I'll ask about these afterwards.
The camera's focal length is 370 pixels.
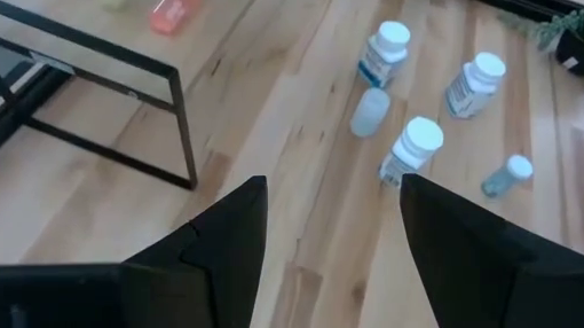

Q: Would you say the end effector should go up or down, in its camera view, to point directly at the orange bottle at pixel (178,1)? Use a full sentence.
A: To point straight at the orange bottle at pixel (178,1), the robot's hand shifts in its camera picture up.
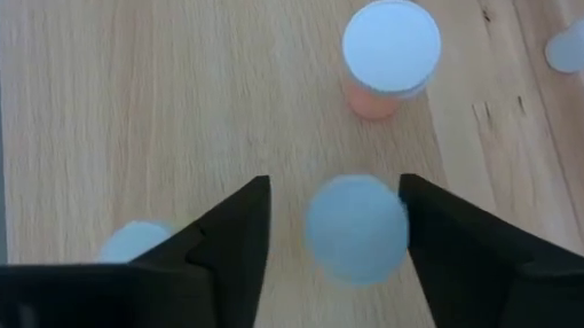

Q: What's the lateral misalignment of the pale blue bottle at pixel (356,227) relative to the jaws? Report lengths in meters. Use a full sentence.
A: The side offset from the fingertips to the pale blue bottle at pixel (356,227) works out to 0.004 meters right.
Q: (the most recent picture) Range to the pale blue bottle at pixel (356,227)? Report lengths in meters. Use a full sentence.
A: The pale blue bottle at pixel (356,227) lies at roughly 0.093 meters from the camera.
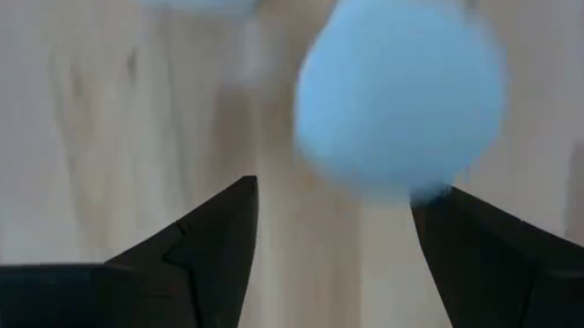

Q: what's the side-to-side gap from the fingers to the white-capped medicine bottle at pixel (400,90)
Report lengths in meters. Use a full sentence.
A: The lateral move that lines the hand up with the white-capped medicine bottle at pixel (400,90) is 0.009 meters right.
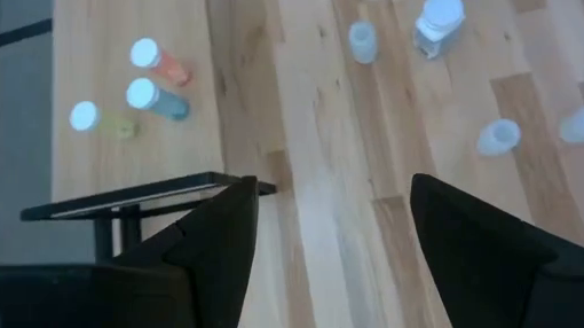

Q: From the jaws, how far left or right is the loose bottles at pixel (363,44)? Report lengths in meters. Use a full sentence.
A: The lateral move that lines the hand up with the loose bottles at pixel (363,44) is 0.064 meters right.
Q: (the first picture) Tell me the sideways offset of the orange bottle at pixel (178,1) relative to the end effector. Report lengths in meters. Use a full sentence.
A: The lateral offset of the orange bottle at pixel (178,1) from the gripper fingertips is 0.119 meters left.
